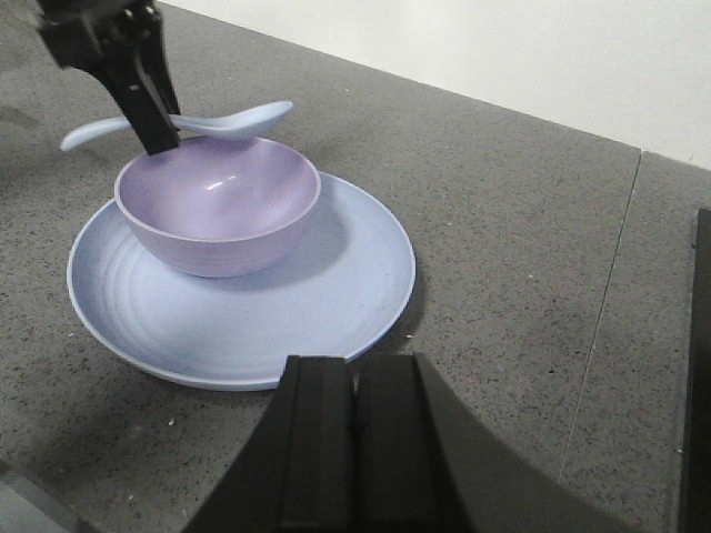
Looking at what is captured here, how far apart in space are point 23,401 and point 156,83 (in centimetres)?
20.3

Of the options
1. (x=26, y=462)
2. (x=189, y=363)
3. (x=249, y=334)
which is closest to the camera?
(x=26, y=462)

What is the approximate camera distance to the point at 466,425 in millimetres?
86

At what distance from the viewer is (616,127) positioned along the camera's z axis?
0.618 m

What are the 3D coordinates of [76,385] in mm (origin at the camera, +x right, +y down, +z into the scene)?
(-154, 76, 307)

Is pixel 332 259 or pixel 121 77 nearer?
pixel 121 77

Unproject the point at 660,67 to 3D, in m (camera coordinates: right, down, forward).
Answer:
(0.313, -0.186, 0.569)

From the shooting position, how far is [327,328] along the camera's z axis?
34.9 cm

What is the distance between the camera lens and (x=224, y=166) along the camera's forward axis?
0.420 meters

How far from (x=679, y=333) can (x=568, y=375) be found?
104 millimetres

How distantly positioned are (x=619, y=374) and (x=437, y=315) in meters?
0.120

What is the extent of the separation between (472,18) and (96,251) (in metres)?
0.487

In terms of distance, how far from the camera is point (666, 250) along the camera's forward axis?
1.539ft

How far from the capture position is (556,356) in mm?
360

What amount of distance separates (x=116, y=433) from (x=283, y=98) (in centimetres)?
42.8

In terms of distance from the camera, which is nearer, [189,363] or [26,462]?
[26,462]

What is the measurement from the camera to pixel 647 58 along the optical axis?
571 millimetres

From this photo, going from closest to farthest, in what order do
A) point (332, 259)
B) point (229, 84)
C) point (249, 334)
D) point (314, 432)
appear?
point (314, 432) < point (249, 334) < point (332, 259) < point (229, 84)

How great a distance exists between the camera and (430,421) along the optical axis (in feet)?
0.291

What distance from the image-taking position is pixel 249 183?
423 millimetres

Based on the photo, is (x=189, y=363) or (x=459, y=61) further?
(x=459, y=61)

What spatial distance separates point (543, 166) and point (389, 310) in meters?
0.298

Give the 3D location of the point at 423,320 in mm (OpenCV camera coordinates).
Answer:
(47, 49, 372)
